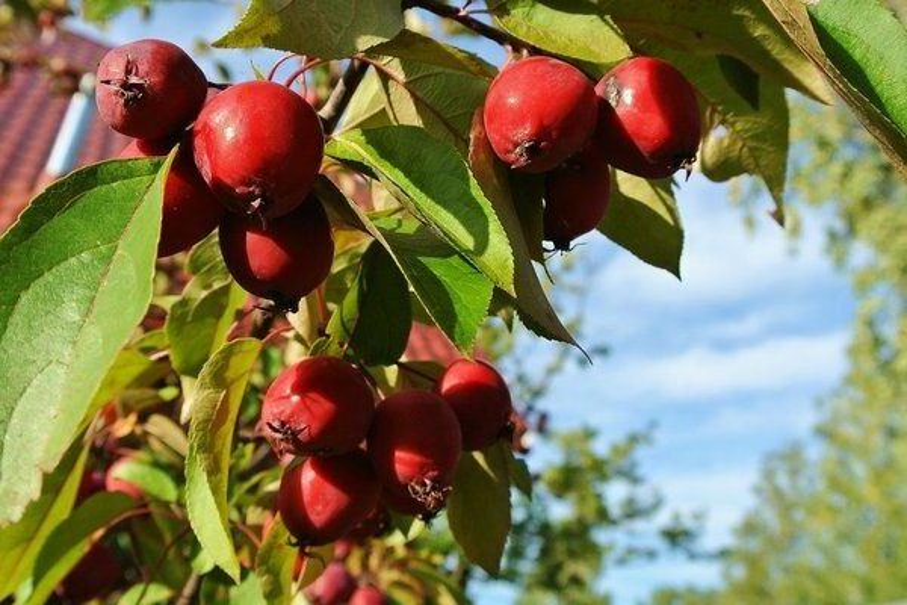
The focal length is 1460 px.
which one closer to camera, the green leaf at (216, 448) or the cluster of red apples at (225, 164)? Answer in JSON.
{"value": "cluster of red apples"}
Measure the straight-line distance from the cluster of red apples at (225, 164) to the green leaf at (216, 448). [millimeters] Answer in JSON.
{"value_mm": 90}
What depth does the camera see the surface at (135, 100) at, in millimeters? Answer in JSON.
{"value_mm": 322}
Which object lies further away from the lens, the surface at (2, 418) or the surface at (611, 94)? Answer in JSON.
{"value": "surface at (611, 94)"}
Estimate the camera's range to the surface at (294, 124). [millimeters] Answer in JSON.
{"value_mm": 317}
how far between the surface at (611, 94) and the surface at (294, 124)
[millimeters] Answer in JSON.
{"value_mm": 79}
